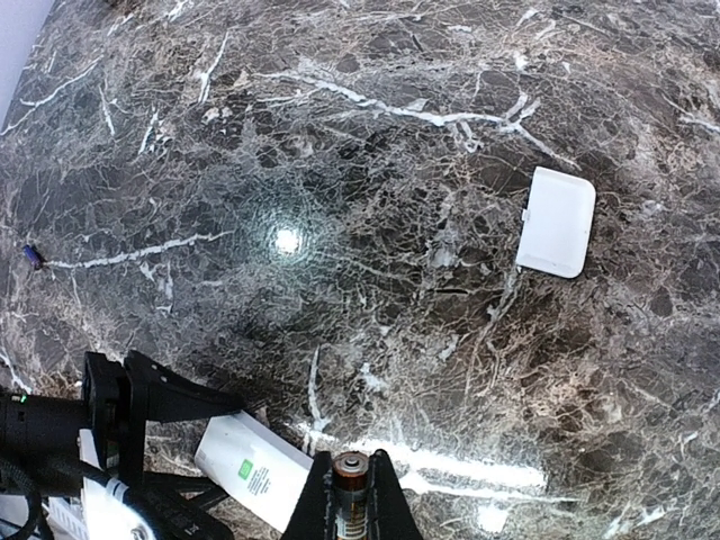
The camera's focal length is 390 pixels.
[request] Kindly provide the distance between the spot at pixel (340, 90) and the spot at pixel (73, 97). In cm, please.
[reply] 34.4
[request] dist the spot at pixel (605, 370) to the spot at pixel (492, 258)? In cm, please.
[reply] 9.3
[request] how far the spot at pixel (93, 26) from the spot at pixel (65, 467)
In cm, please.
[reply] 50.4
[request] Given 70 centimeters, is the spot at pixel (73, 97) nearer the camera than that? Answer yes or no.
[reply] yes
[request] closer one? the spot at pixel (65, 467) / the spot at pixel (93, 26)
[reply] spot at pixel (65, 467)
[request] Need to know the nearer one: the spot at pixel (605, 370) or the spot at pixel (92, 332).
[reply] spot at pixel (605, 370)
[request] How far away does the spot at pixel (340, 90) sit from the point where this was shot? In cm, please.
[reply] 23.7
